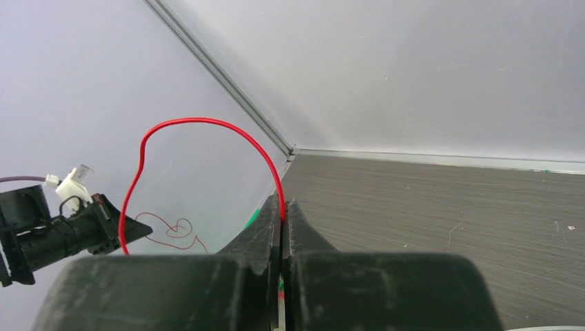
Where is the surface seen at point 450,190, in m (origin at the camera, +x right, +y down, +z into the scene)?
(0.342, 0.046, 0.629)

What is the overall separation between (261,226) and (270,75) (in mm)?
742

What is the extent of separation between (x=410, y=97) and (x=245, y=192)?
23.72 inches

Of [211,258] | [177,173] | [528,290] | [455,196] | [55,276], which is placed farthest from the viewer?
[177,173]

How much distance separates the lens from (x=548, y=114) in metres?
0.490

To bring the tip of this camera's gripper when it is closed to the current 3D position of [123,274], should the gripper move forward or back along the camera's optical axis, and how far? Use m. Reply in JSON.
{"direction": "back", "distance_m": 0.116}

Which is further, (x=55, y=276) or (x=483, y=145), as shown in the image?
(x=55, y=276)

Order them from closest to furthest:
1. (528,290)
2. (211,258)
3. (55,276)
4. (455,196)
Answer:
(211,258), (528,290), (455,196), (55,276)

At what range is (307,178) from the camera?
92.4 centimetres

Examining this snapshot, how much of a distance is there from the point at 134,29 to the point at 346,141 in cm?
63.1

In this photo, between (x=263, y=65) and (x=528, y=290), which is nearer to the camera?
(x=528, y=290)

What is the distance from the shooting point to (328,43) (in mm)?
605

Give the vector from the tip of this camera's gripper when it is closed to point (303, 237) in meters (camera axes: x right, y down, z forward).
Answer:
(0.008, 0.003, -0.056)

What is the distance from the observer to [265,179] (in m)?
1.058

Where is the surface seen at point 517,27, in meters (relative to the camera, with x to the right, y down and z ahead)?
(0.319, -0.197, 0.412)

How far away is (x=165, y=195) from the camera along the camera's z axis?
827mm

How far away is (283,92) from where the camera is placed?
0.829 meters

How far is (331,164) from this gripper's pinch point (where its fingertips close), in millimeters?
763

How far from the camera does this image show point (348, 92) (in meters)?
0.697

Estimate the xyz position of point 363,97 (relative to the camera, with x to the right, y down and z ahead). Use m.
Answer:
(0.172, -0.164, 0.682)

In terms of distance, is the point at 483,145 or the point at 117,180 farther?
the point at 117,180

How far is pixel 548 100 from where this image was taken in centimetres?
47.1

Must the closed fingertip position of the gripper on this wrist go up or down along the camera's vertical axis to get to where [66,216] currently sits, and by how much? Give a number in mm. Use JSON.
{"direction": "down", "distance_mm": 60}

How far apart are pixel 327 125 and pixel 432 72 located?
13.76 inches

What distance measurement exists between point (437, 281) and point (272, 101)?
2.928 feet

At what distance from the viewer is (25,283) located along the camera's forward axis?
40.9 cm

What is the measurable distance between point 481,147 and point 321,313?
0.719m
